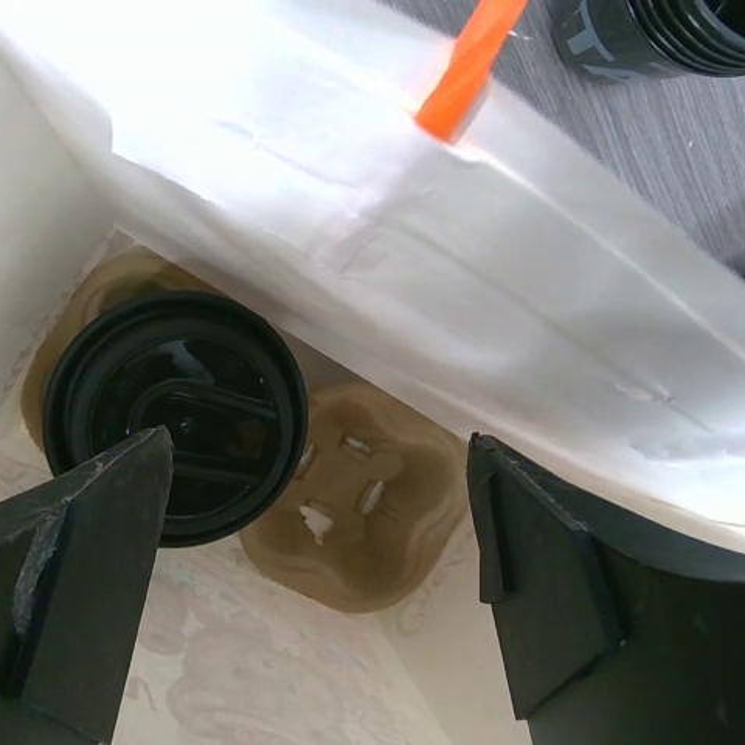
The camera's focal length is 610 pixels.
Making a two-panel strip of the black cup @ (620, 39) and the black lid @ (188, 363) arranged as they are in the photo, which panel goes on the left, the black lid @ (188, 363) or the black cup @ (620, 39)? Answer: The black lid.
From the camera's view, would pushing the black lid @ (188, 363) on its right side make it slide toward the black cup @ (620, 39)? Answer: No.
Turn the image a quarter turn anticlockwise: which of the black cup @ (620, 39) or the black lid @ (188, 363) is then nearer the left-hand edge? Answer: The black cup.
